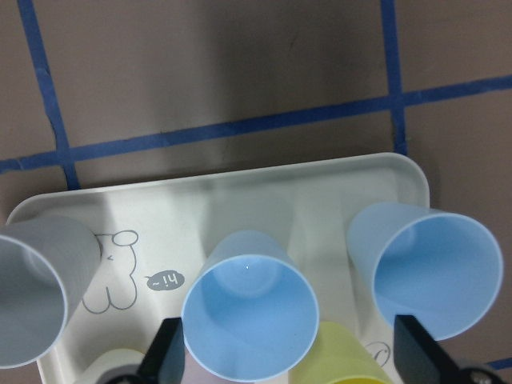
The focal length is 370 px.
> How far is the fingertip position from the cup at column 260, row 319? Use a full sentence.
From the fingertips, the distance to the cup at column 260, row 319 comes to 0.097 m.
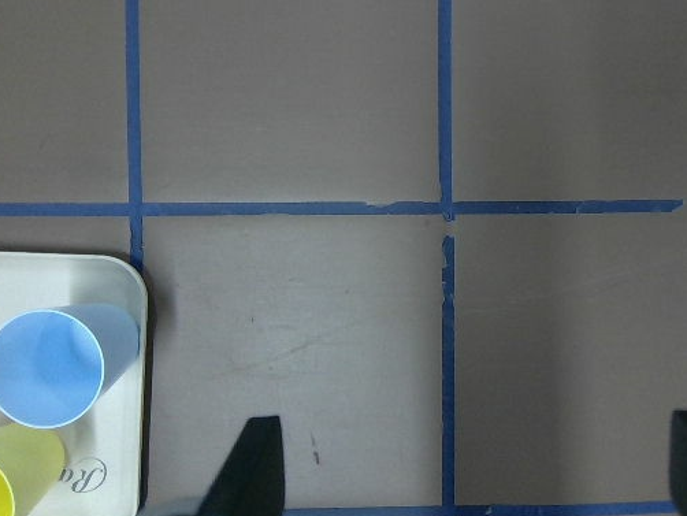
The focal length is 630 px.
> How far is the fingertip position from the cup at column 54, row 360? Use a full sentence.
From the fingertips, the distance to the cup at column 54, row 360 comes to 0.419 m.
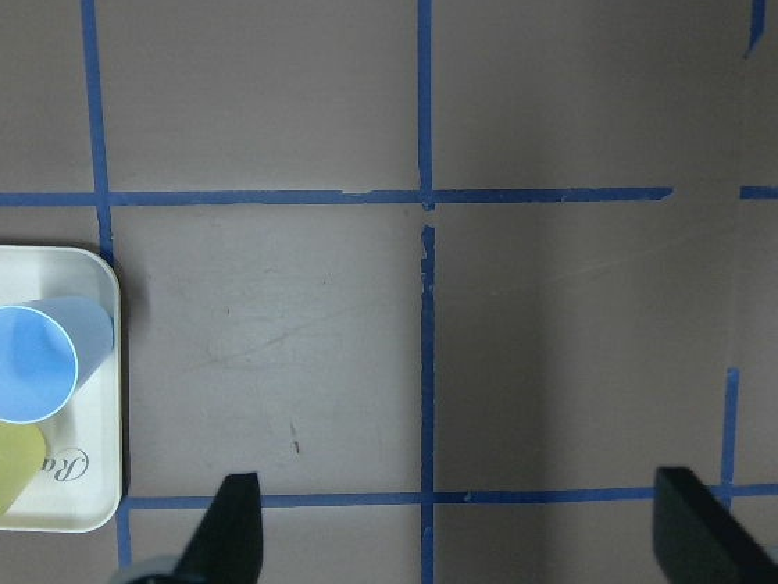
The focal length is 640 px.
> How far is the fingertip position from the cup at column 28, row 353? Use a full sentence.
From the fingertips, the distance to the cup at column 28, row 353 comes to 0.415 m.
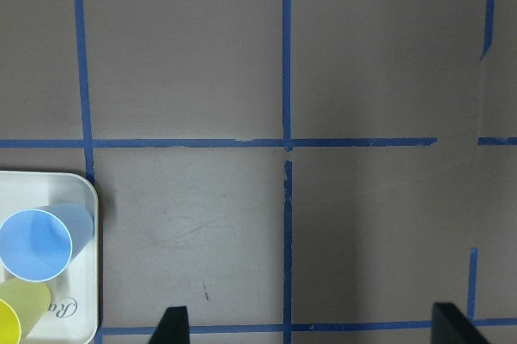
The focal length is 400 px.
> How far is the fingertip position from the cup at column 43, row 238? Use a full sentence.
From the fingertips, the distance to the cup at column 43, row 238 comes to 0.418 m.
